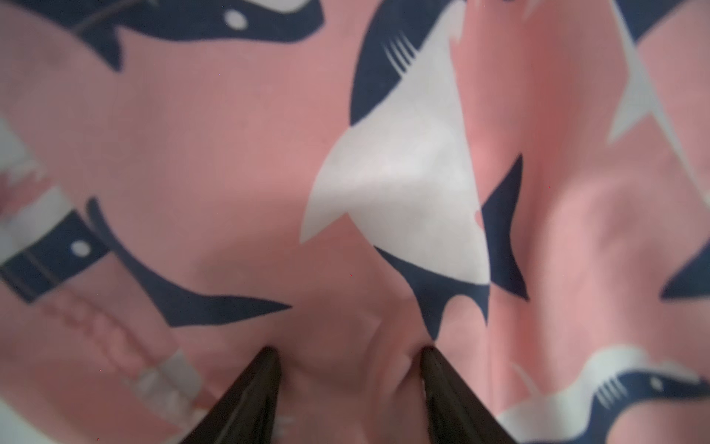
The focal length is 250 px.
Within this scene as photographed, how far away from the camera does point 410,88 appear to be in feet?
0.297

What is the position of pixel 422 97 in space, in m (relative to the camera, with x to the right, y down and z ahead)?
(0.026, -0.041, 0.091)

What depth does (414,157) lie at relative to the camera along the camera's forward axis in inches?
3.63

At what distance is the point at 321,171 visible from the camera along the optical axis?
0.308 feet

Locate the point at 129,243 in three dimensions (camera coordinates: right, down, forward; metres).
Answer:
(-0.079, 0.008, 0.088)

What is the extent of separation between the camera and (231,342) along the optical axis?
0.095 metres

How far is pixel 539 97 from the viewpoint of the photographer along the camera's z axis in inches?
3.59

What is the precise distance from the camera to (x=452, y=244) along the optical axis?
9.7 centimetres

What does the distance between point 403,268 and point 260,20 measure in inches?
3.84

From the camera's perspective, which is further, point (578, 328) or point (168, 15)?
point (578, 328)

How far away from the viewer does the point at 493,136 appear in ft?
0.309

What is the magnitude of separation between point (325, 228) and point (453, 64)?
0.073 metres

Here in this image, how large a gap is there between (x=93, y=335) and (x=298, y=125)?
9.9 cm

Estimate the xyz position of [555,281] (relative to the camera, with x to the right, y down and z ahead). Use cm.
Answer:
(8.0, 2.3, 9.7)

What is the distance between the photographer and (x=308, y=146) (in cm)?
9.3

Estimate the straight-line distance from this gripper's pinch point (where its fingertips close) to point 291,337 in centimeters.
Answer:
2.5

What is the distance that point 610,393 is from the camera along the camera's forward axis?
10.9 cm

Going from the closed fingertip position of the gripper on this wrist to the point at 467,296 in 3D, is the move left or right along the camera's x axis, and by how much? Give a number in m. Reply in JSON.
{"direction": "right", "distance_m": 0.047}

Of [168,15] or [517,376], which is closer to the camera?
[168,15]

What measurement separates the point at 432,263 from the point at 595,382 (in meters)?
0.090

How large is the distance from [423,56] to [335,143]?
4.3cm

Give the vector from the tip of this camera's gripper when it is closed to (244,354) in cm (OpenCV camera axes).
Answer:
(-4.2, -0.1, 0.1)

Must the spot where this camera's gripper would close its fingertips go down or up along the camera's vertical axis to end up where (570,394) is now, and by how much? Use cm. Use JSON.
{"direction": "down", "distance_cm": 2.1}
